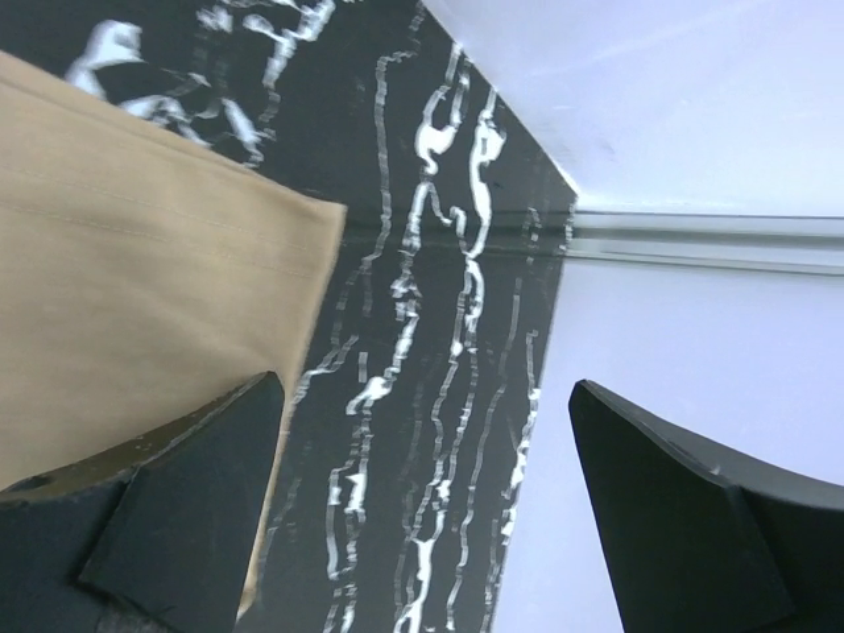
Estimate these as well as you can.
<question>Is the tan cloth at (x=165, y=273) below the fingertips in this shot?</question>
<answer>No.</answer>
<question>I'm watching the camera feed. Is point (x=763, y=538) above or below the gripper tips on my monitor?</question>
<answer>Below.</answer>
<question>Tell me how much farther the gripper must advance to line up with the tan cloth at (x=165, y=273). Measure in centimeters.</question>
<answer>0.8cm.</answer>
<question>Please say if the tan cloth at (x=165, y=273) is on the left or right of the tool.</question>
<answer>left</answer>
